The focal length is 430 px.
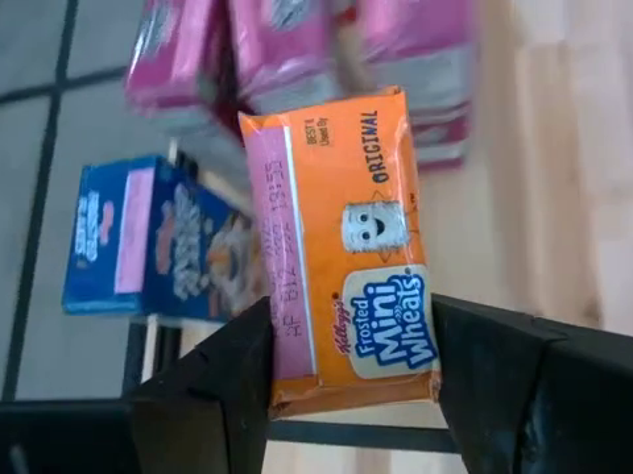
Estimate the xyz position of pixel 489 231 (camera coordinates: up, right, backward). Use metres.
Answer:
(0.005, 0.161, -0.400)

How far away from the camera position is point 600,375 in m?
0.05

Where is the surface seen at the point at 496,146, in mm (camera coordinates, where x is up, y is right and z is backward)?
(88, 175, -418)

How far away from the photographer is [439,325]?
0.298 feet

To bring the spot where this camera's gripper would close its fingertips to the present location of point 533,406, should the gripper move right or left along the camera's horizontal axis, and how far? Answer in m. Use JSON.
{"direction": "right", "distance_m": 0.023}

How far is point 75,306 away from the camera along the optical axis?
0.18 meters

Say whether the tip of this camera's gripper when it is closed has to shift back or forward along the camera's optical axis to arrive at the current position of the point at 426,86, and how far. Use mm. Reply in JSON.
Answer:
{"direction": "forward", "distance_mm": 78}

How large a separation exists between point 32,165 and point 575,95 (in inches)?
82.66

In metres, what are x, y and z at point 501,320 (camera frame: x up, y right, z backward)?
(-0.015, 0.033, -0.076)

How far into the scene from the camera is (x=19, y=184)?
6.067 feet

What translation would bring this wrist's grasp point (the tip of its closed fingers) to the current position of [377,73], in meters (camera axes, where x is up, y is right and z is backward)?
(0.089, 0.018, -0.070)

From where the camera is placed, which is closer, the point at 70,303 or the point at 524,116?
the point at 70,303

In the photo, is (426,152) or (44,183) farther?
(44,183)

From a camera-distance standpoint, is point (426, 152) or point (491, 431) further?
point (426, 152)

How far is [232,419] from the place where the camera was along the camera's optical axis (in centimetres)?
6.7

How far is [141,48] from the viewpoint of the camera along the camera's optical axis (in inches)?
8.07

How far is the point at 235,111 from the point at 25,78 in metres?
2.38

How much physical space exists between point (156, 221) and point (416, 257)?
0.13 m

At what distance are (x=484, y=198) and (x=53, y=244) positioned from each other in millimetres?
1775

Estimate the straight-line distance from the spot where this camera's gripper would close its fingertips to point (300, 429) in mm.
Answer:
181

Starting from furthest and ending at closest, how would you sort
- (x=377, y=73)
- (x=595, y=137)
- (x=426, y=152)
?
1. (x=595, y=137)
2. (x=426, y=152)
3. (x=377, y=73)

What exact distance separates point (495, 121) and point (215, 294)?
335 mm

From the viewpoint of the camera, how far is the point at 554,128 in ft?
1.33

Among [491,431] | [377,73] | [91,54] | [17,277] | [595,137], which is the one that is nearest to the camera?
[491,431]

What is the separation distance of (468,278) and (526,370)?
0.35 meters

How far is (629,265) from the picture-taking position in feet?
1.18

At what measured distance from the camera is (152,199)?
0.18m
